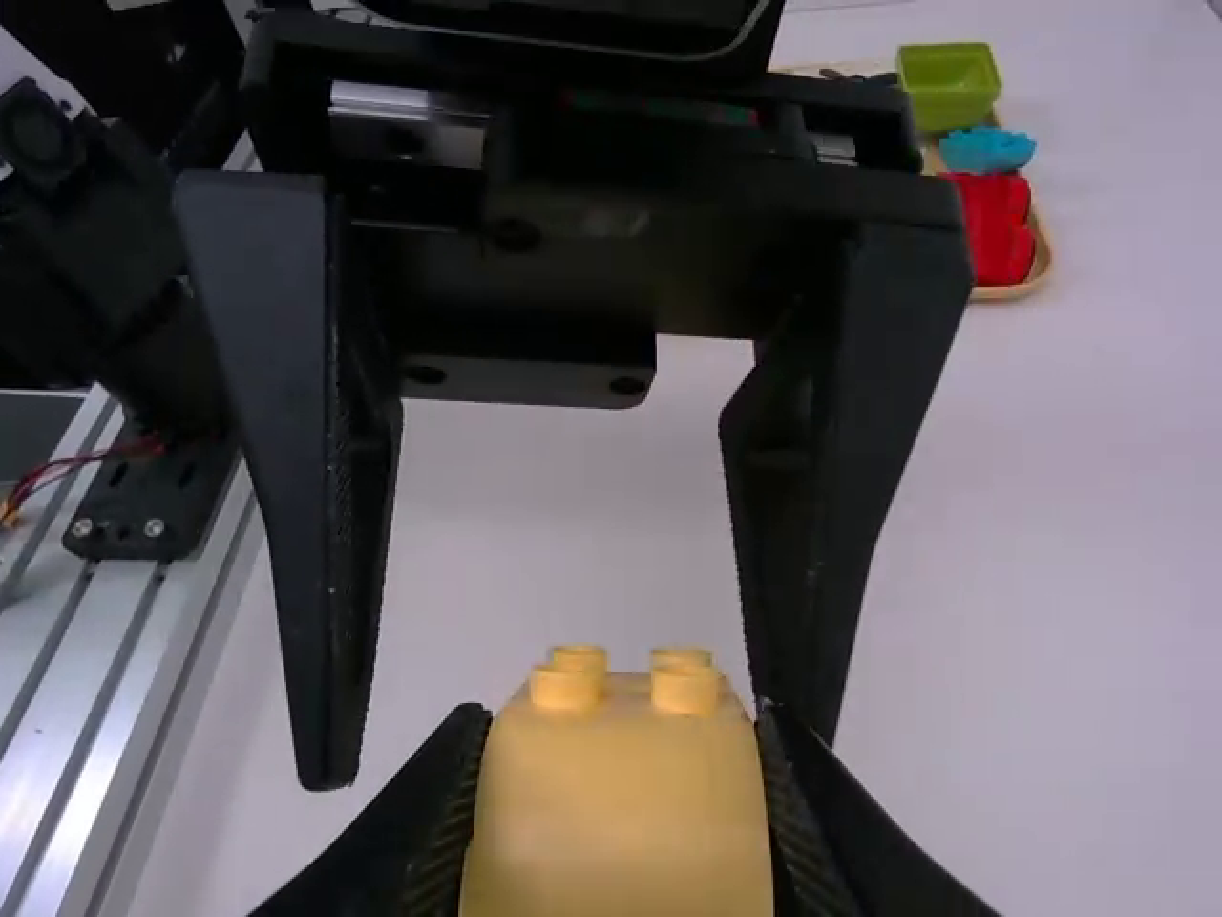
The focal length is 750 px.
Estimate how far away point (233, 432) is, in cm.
40.0
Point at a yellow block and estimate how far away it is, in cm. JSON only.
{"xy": [621, 782], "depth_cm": 7.9}
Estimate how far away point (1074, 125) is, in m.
0.540
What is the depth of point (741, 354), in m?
0.453
